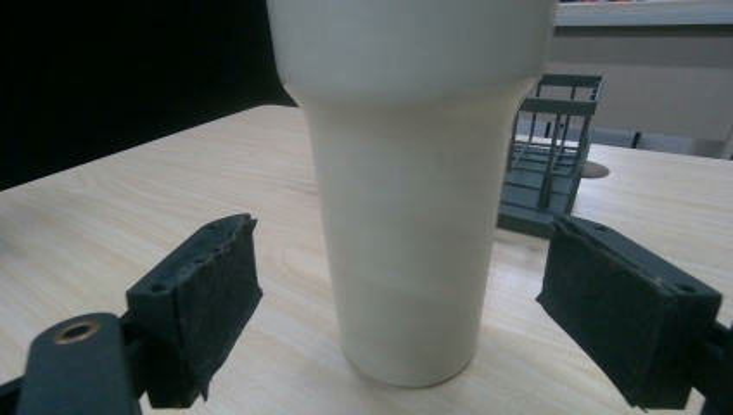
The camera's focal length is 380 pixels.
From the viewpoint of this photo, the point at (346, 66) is 10.5cm away.
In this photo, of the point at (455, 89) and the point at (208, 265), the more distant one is the point at (455, 89).
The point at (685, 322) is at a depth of 6.4cm.
